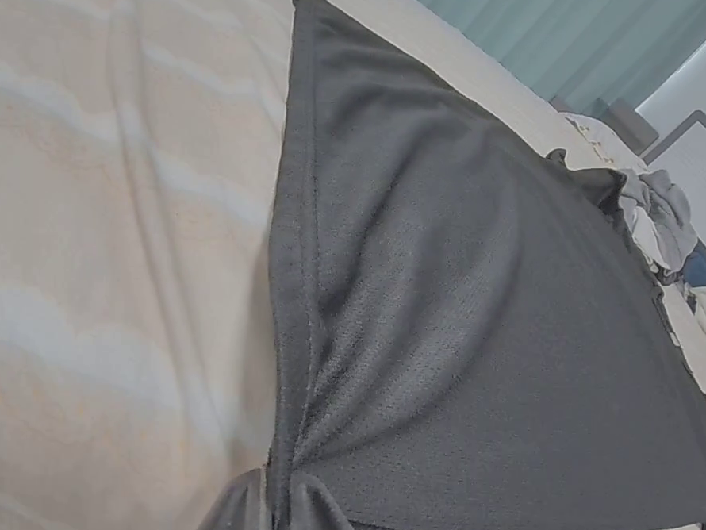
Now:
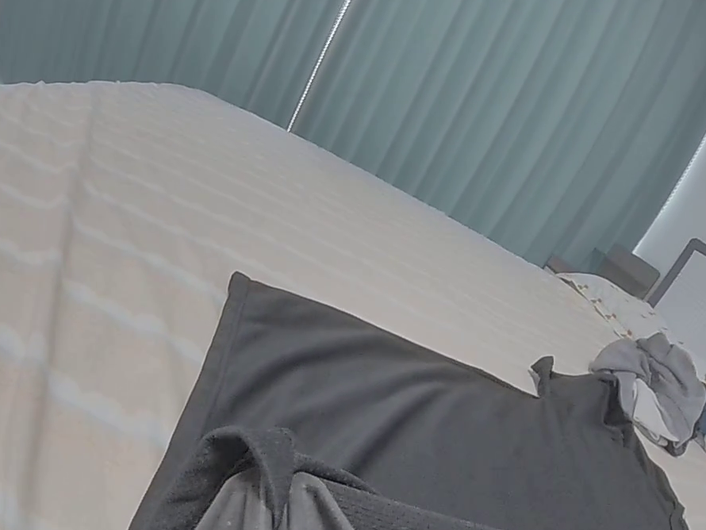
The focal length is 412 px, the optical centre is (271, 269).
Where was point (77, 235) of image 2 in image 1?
out of view
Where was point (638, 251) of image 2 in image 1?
[642, 109]
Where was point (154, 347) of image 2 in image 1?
[234, 37]
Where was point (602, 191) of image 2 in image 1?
[616, 42]
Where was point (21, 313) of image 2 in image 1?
out of view
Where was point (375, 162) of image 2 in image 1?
out of view
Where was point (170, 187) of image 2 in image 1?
out of view
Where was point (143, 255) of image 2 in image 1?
out of view
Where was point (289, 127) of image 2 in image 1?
out of view
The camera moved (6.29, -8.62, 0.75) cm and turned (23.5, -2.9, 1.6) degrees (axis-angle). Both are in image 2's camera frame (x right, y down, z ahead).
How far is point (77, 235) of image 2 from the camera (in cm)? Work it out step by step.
Same point in image 1: out of view, so can't triangulate
Estimated depth ≈ 31.9 cm
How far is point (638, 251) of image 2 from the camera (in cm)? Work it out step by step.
Same point in image 1: (642, 109)
Lens distortion: too large to triangulate
Estimated depth ≈ 152.9 cm
